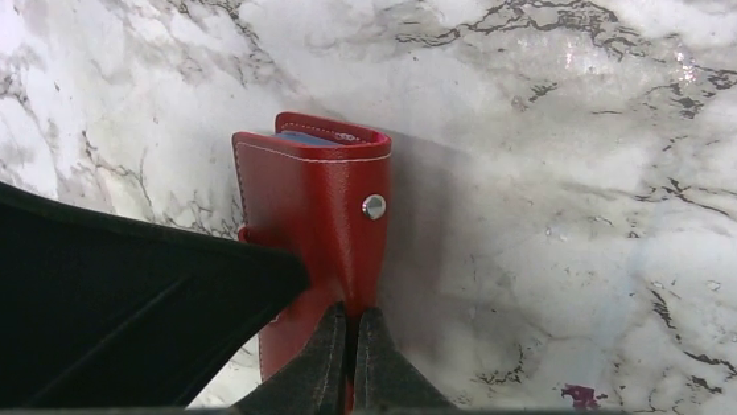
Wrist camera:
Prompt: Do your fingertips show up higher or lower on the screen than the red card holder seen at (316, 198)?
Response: The fingertips are lower in the shot.

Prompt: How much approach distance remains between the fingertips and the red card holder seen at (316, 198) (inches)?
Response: Estimated 0.7 inches.

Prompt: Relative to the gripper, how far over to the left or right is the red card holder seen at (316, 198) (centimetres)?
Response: About 1.1 centimetres left, I think.

